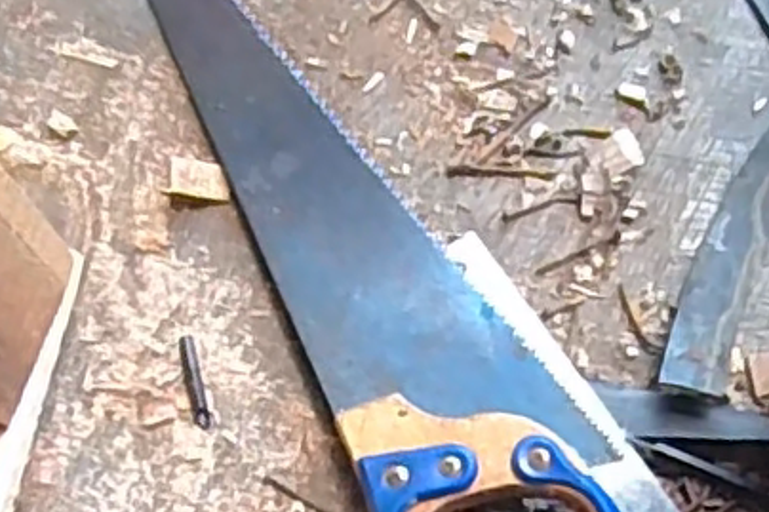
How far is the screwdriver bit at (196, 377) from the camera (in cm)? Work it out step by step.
Edges: (182, 337), (207, 429)
Actual size ≈ 5.1 cm
Size in the image = sqrt((207 - 182)^2 + (429 - 337)^2) = 95 px
Focal length ≈ 1100 px
Distance = focal length * actual size / size in the image = 1100 * 5.1 / 95 = 59.1 cm
